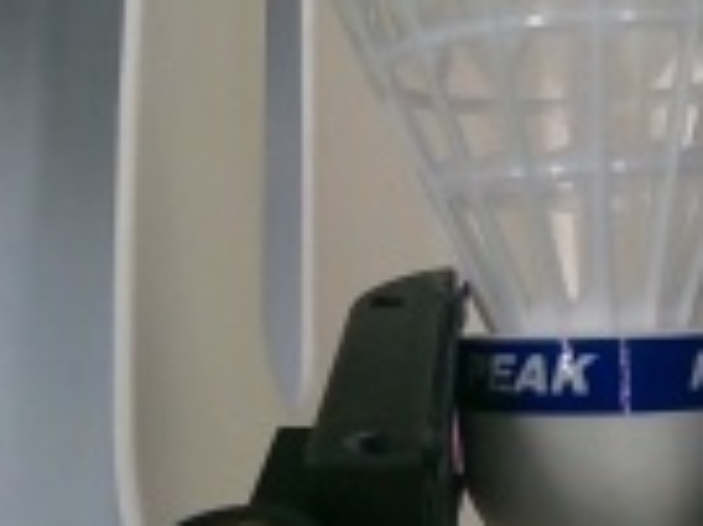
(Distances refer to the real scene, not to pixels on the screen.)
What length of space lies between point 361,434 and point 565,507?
21 millimetres

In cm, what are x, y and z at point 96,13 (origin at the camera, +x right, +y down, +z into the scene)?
(-6.5, -6.5, 30.6)

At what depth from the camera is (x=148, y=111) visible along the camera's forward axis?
4.84 inches

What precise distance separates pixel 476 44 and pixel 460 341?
25mm

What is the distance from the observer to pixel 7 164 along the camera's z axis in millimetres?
299

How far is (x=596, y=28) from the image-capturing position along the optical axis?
0.08 m

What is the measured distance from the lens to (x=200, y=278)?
0.13 m

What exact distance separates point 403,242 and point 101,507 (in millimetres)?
114

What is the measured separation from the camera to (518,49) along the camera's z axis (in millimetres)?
81

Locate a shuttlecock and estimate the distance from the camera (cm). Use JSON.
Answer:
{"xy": [580, 49], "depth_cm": 8.0}

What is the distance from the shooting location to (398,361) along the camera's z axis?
87mm

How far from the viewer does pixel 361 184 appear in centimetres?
19.0

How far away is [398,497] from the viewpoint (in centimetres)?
7.2

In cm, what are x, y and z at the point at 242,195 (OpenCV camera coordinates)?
(-1.3, -0.8, 14.4)
